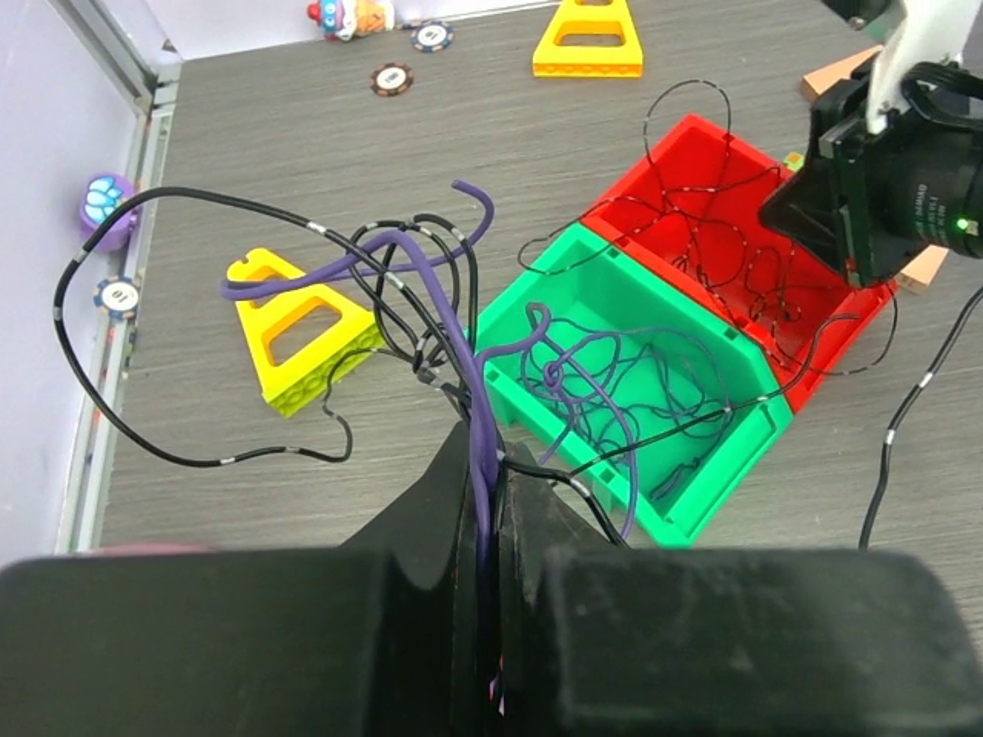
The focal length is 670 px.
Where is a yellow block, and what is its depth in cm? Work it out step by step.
Position in the image: (562, 60)
Edges: (542, 39), (638, 39)
Size in pixels = 638 - 542 = 96 px
Physical size ~ 8.4 cm
Depth = focal length * physical size / size in pixels = 670 * 8.4 / 96 = 58.6 cm
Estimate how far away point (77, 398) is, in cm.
54.7
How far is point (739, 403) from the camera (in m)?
0.423
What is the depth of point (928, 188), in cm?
28.3
